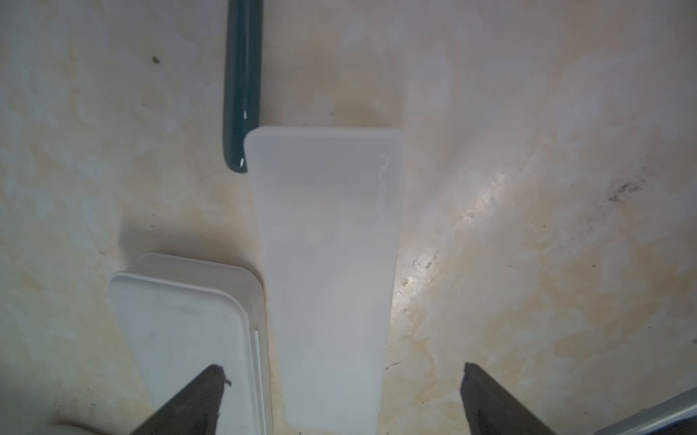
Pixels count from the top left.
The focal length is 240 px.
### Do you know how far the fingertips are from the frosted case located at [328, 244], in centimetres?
6.6 cm

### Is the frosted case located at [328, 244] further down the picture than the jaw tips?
nope

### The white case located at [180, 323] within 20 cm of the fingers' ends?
yep

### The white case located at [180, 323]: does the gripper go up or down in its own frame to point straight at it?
down

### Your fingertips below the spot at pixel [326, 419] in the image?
nope

